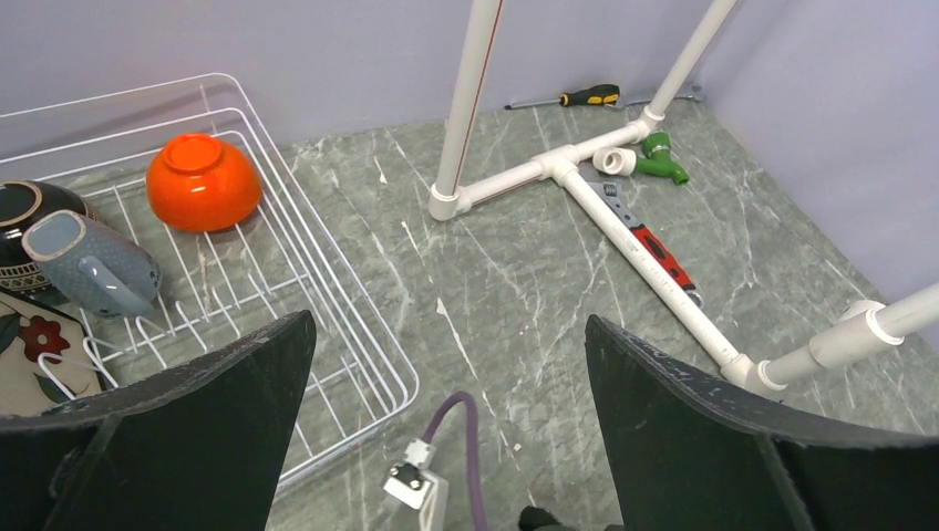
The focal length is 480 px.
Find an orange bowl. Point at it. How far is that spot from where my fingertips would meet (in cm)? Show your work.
Where the fingertips would meet: pixel (448, 324), depth ≈ 14.9 cm
Orange bowl: pixel (204, 183), depth ≈ 46.5 cm
Ahead = object depth - fingertip depth = 46.5 - 14.9 = 31.6 cm
Right of the fingertips ≈ -25.3 cm
Down from the fingertips ≈ -10.1 cm
Total distance = √(ahead² + right² + down²) = √(31.6² + (-25.3)² + (-10.1)²) = 41.7 cm
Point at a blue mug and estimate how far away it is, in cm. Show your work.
Location: (102, 271)
Opposite edges: (70, 299), (115, 231)
Apparent size = √((115 - 70)² + (299 - 231)²) = 82 px
True size ≈ 6.6 cm
Depth = focal length · true size / apparent size = 480 · 6.6 / 82 = 38.6 cm
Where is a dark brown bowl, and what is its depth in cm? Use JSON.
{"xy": [30, 199], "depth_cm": 40.7}
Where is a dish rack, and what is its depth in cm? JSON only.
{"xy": [262, 270], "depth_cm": 50.7}
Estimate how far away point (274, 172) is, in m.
0.572
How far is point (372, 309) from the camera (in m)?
0.506
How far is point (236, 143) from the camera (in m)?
0.567
